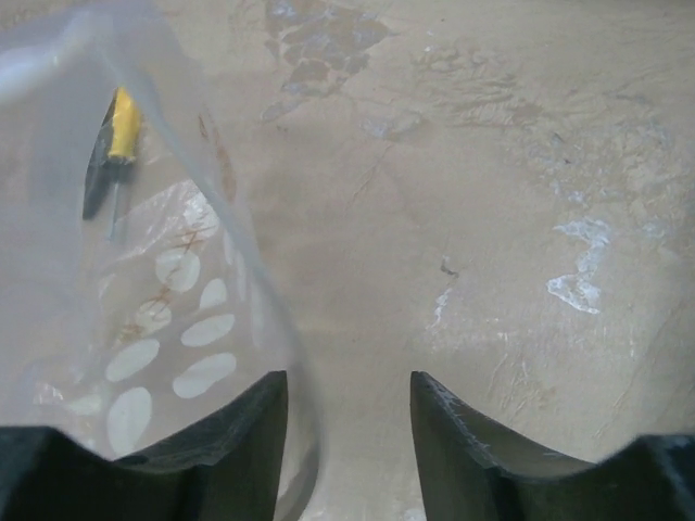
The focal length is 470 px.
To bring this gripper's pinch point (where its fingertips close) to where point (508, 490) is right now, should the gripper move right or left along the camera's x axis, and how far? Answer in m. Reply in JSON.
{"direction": "right", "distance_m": 0.019}

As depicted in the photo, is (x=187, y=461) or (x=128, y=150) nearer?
(x=187, y=461)

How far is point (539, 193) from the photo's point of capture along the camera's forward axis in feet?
0.991

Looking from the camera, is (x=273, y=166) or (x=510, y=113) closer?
(x=510, y=113)

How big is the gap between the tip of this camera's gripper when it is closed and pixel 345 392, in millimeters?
165

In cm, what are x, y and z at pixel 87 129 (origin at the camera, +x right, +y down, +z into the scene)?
(-21.6, -10.8, 39.3)

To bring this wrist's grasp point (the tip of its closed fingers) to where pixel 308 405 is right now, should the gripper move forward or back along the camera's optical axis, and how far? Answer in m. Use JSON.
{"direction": "forward", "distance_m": 0.161}

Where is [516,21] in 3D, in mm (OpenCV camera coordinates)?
(119, -169, 331)

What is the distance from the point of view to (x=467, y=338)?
293 millimetres

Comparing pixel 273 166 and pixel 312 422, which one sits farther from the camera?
pixel 273 166

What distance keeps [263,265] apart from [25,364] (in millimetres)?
206

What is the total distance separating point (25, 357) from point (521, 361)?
36.4 cm

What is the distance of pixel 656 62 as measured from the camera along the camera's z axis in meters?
0.303

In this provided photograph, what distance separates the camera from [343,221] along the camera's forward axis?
328 mm

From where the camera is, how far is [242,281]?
336mm

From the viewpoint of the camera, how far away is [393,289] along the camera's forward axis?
1.018ft

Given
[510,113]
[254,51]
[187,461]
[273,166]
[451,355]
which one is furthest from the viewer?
[254,51]

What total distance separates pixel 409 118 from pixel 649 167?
0.157 metres

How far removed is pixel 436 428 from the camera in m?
0.104

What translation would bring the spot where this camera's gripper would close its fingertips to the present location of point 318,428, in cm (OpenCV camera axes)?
(-1.9, 7.0, 15.7)

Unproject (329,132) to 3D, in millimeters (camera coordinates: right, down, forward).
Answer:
(-13, -93, 345)

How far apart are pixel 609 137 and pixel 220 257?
276 mm

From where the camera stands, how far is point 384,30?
35.2 centimetres

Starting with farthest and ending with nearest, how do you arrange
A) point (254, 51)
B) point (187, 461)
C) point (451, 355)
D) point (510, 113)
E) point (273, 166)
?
point (254, 51) > point (273, 166) > point (510, 113) > point (451, 355) > point (187, 461)

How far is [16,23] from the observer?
441 mm

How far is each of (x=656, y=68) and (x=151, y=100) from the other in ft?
1.217

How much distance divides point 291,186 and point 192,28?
17.2cm
